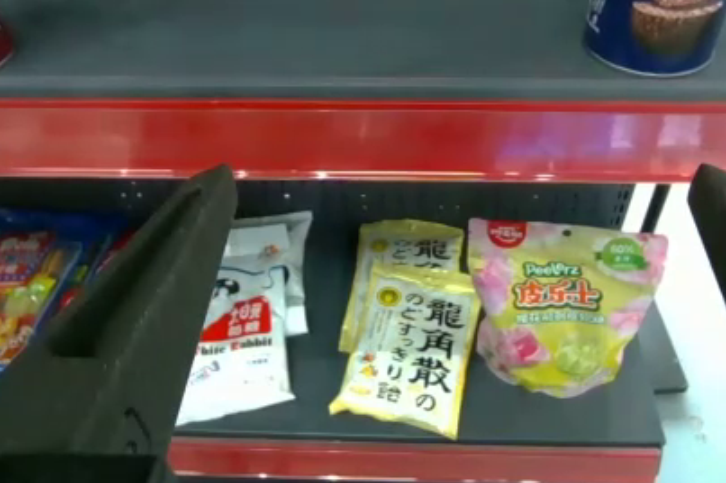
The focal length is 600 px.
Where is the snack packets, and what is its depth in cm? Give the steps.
Pixel: (417, 339)
Edges: (392, 420), (424, 270)
Size in pixels = sqrt((424 - 392)^2 + (420 - 270)^2) = 153 px
Physical size: about 18.1 cm
Depth = focal length * physical size / size in pixels = 600 * 18.1 / 153 = 71.0 cm
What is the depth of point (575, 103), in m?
0.29
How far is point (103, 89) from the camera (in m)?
0.29
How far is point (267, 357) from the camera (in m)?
0.64
